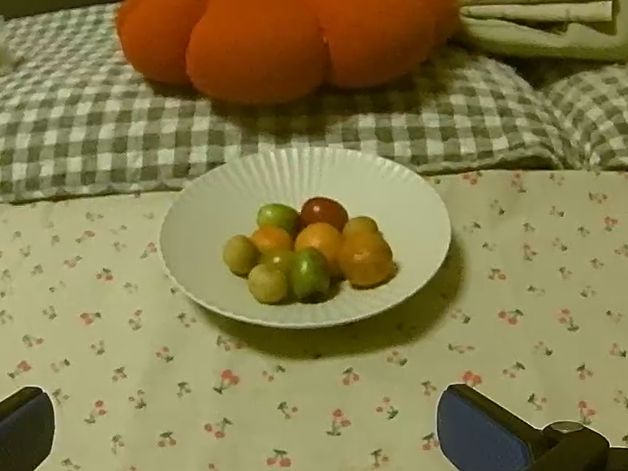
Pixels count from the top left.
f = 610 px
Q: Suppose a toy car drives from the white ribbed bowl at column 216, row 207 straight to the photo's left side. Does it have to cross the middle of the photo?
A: no
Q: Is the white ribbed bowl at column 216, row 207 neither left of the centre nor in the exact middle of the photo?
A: no
